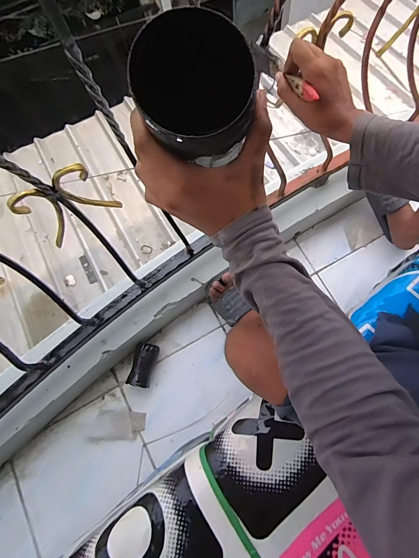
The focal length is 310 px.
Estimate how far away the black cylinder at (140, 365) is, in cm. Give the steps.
Edge pixels: (149, 343), (136, 387)
True span ≈ 11.5 cm
Span in the image = √((149 − 136)² + (387 − 343)²) = 46 px
Distance from the camera = focal length × true span / span in the image = 310 × 11.5 / 46 = 77.5 cm
